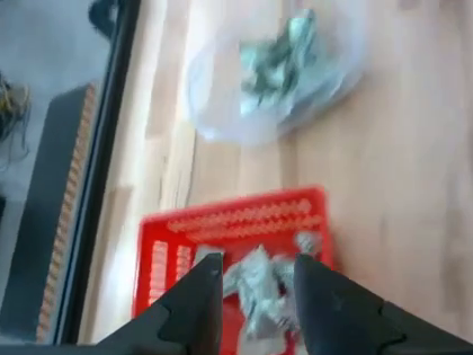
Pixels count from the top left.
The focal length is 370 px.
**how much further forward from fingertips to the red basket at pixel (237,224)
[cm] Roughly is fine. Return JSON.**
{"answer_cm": 15}

